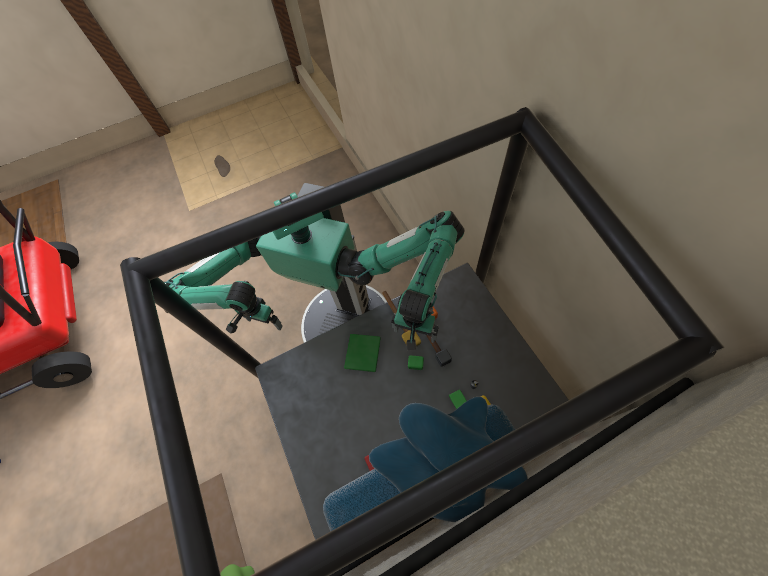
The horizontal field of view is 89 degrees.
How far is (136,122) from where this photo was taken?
3.65 meters

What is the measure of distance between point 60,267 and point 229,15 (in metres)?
2.45

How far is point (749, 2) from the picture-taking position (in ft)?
1.95

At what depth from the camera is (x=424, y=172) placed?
2.08 metres

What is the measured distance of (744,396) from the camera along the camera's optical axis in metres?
0.57

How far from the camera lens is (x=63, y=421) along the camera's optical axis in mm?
2549

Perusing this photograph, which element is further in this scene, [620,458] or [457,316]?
[457,316]

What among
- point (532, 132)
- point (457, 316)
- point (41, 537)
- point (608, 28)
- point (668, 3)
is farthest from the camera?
point (41, 537)

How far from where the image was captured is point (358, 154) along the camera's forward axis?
3.19 meters

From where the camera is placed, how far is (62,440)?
2492mm

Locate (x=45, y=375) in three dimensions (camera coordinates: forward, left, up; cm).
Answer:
(245.3, 212.2, -54.8)

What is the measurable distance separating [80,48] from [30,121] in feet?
2.59

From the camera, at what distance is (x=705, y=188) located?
778 mm

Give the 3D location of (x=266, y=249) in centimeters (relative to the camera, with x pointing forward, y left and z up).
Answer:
(151.6, 45.5, 14.9)

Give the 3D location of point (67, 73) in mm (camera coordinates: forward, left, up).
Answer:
(3137, 2537, 1720)

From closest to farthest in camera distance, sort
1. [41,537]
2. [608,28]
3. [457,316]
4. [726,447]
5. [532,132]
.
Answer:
[726,447] < [608,28] < [532,132] < [457,316] < [41,537]

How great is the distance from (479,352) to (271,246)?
36.11 inches

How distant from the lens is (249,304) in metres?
1.19

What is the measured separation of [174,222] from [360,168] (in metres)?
1.62

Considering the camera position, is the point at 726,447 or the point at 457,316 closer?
the point at 726,447

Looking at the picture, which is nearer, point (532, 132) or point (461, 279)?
point (532, 132)

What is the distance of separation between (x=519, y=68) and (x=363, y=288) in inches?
55.85

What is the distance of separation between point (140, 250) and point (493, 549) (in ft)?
11.26
